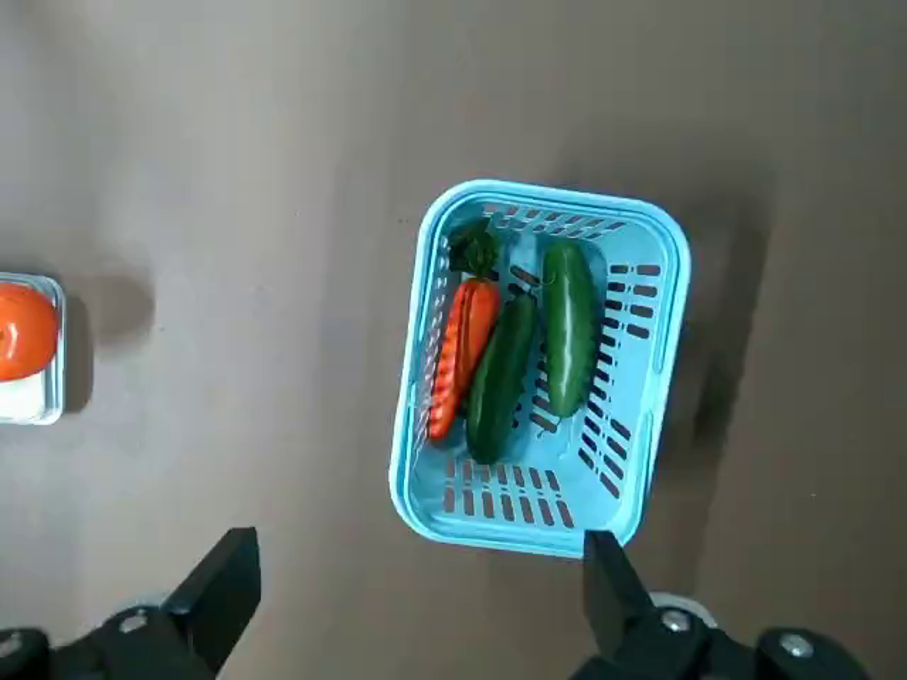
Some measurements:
Q1. How far does the TCP still need to travel forward to reach the level of the basket at column 546, row 361?
A1. about 15.4 inches

Q2. Report fingertip-to-orange carrot at column 462, row 353 range.
A2. about 14.5 inches

Q3. In the left-right direction, how far is the basket at column 546, row 361 from the fingers?
A3. 3.8 inches to the right

